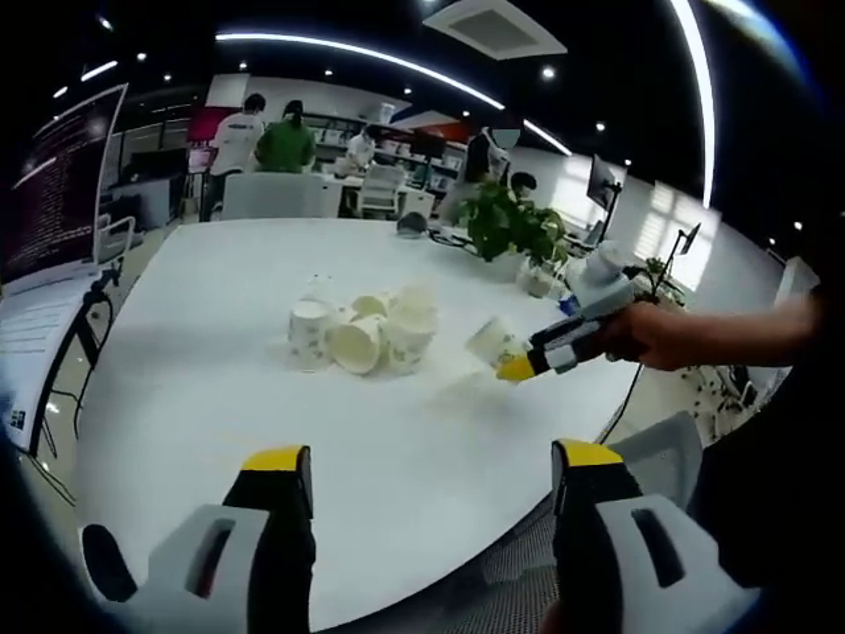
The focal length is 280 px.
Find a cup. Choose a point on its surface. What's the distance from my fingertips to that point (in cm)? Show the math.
Where the fingertips would meet: pixel (424, 424), depth ≈ 12.4 cm
Cup: pixel (494, 344), depth ≈ 33.7 cm
Ahead = object depth − fingertip depth = 33.7 − 12.4 = 21.3 cm
Right of the fingertips ≈ 8.2 cm
Down from the fingertips ≈ -1.7 cm
Total distance = √(ahead² + right² + down²) = √(21.3² + 8.2² + (-1.7)²) = 22.9 cm
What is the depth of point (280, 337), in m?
0.411
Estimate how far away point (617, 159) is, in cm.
380.5
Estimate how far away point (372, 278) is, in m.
0.686
